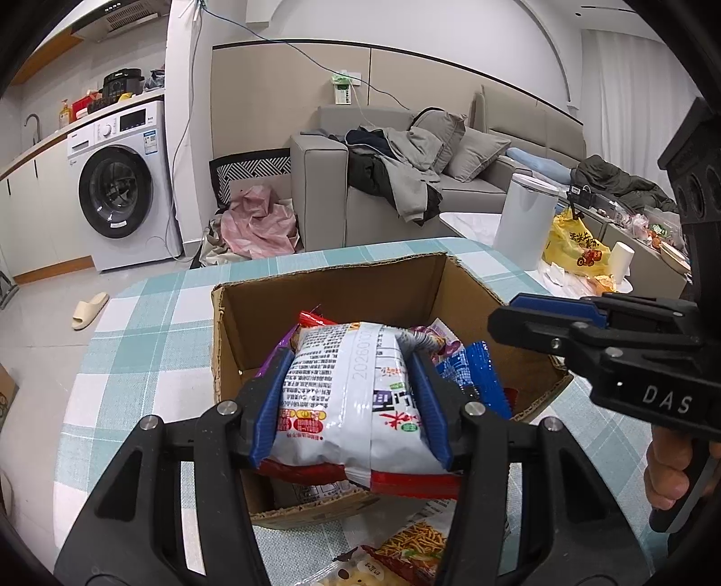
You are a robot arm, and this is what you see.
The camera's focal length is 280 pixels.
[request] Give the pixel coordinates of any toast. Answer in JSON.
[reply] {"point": null}
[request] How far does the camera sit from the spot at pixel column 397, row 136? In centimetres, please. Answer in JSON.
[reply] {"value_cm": 197}
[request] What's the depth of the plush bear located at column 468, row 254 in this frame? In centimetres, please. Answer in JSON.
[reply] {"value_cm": null}
